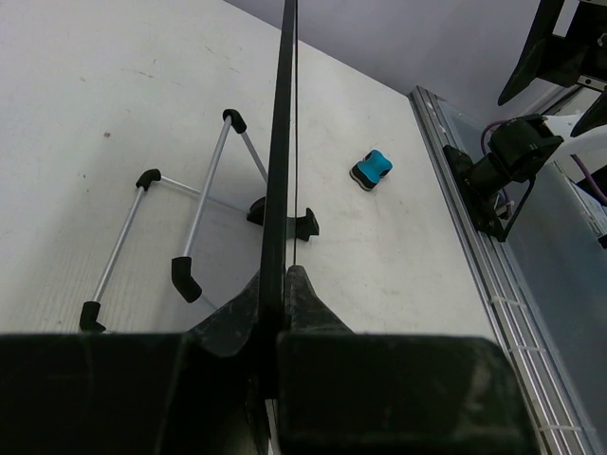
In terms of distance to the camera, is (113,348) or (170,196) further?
(170,196)

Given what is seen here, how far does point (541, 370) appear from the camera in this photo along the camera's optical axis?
0.48 m

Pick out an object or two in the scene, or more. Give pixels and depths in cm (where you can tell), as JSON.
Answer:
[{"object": "board", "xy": [379, 246], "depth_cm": 45.3}, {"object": "wire stand", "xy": [200, 210]}]

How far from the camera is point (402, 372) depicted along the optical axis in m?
0.03

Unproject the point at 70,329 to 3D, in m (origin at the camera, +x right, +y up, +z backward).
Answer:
(-0.149, -0.065, -0.244)

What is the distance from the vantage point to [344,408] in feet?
0.10

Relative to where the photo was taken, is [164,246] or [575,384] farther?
[575,384]

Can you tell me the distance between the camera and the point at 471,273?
20.69 inches

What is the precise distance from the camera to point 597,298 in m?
0.70

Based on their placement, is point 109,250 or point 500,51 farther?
point 500,51

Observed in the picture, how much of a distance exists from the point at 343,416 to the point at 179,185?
0.35 metres

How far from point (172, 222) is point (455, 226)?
1.433 feet

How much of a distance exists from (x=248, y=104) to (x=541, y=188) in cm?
76.8

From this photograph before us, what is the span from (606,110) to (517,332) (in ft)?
0.96

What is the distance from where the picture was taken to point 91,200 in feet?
0.99

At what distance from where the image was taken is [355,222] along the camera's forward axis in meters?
0.46

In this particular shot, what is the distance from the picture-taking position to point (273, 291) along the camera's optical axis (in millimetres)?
93

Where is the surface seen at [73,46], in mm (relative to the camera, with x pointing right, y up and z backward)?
(-234, 193, -385)
